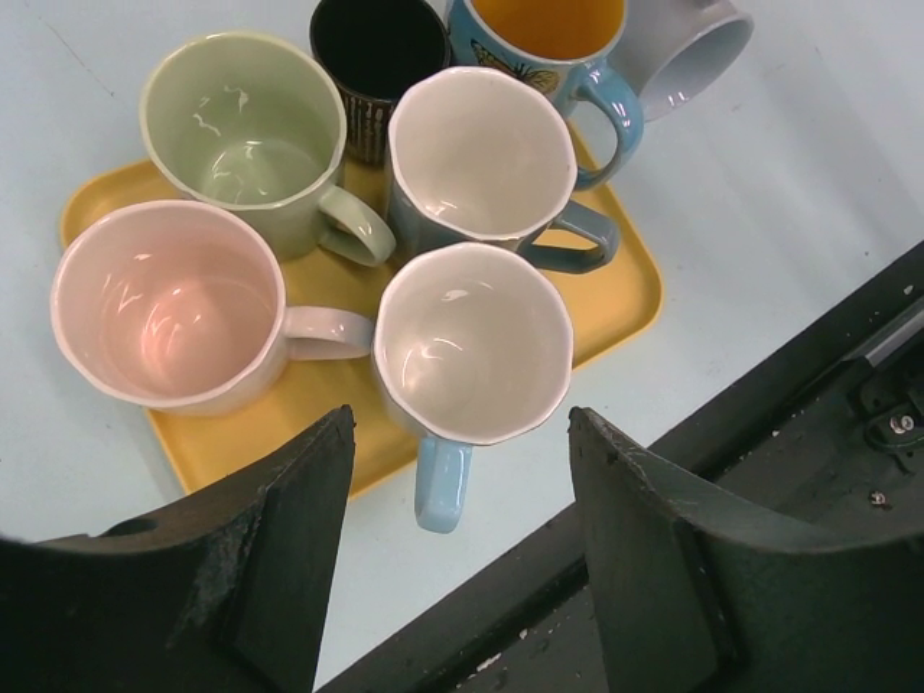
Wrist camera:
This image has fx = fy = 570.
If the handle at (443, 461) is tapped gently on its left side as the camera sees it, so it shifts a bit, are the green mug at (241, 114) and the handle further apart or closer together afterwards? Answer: Further apart
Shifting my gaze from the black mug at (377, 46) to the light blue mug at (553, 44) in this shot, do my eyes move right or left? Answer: Right
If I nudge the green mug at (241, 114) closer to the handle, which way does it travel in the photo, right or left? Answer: Right
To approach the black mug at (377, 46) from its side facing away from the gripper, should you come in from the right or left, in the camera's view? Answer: Left
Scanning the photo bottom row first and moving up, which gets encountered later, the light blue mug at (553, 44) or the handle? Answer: The light blue mug
